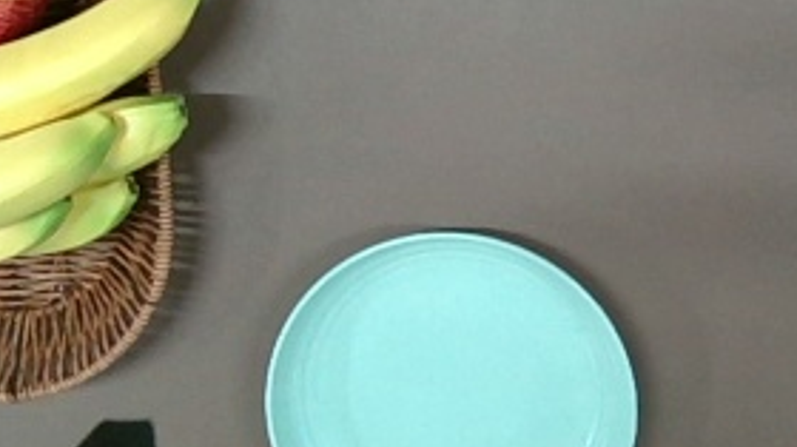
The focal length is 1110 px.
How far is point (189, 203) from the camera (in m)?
0.599
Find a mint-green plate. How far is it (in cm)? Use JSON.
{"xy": [448, 377], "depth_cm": 60.6}
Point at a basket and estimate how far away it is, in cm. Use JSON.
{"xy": [29, 325], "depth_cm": 59.9}
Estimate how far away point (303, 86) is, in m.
0.587
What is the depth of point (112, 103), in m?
0.534
